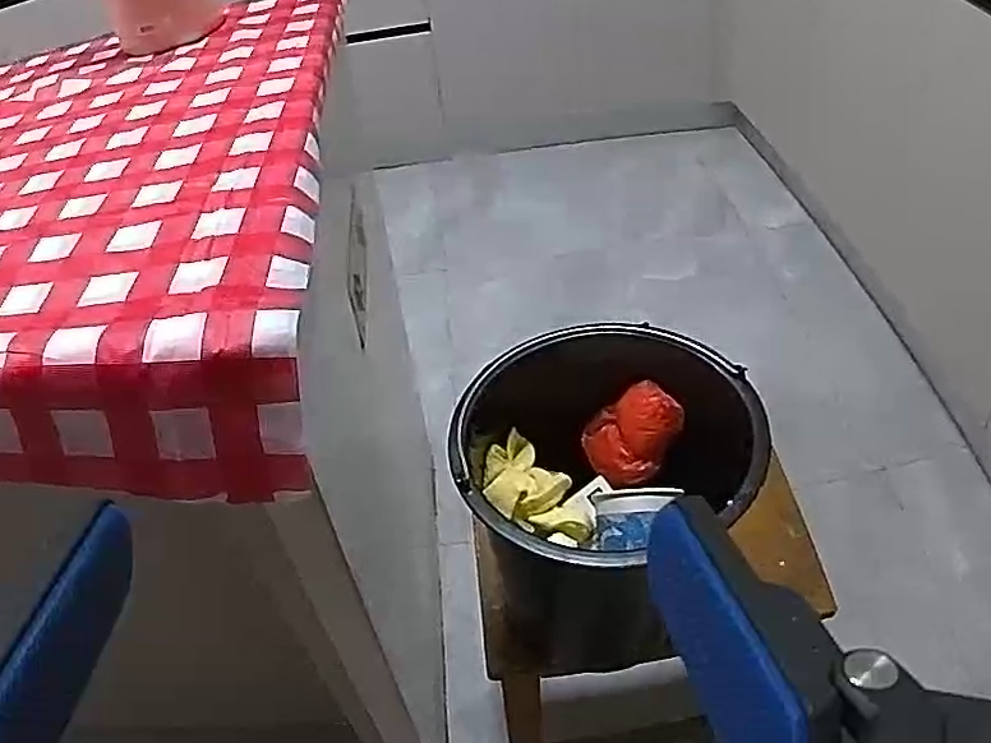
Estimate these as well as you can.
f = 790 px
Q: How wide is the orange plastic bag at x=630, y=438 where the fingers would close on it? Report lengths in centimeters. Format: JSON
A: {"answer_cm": 9.1}
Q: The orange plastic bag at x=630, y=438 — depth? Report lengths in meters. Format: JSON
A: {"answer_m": 0.635}
